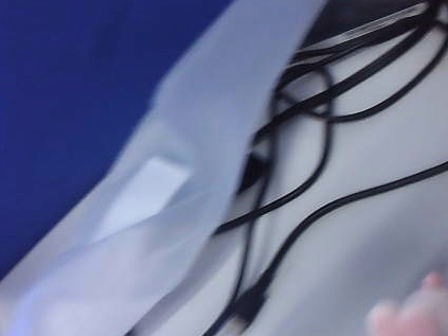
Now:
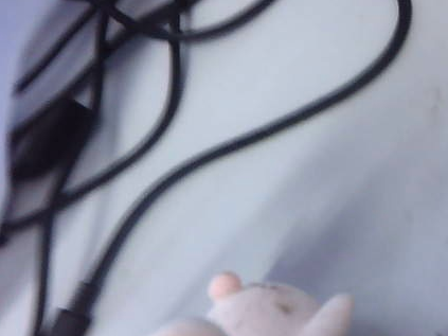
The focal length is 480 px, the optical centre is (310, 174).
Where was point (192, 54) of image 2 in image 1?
[337, 130]
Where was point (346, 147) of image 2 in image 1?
[447, 201]
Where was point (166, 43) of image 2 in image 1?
[320, 120]
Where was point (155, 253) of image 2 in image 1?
[311, 258]
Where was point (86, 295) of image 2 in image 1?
[264, 279]
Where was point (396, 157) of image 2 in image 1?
out of view
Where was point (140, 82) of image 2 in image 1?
[298, 144]
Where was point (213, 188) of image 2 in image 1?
[352, 219]
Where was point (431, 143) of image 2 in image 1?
out of view
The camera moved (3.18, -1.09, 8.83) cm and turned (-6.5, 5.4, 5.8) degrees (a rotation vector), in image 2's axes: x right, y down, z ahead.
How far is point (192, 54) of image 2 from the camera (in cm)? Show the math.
In image 1: (337, 130)
Lens distortion: small
Without the rotation = (337, 130) rotated by (6.5, -5.4, -5.8) degrees = (284, 74)
Shift in x = 284 - 192 = 92 px
Pixels from centre = 284 - 310 = -26 px
Depth = (focal length × move right - pixels from centre × move ahead) / shift = (480 × 3.18 - (-26) × 8.83) / 92 = (1526.4 - (-229.58)) / 92 = 1755.98 / 92 = 19.1 cm
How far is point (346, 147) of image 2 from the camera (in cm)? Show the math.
In image 1: (447, 201)
Lens distortion: small
Without the rotation = (447, 201) rotated by (6.5, -5.4, -5.8) degrees = (399, 135)
Shift in x = 399 - 346 = 53 px
Pixels from centre = 399 - 310 = 89 px
Depth = (focal length × move right - pixels from centre × move ahead) / shift = (480 × 3.18 - 89 × 8.83) / 53 = (1526.4 - 785.87) / 53 = 740.53 / 53 = 14.0 cm
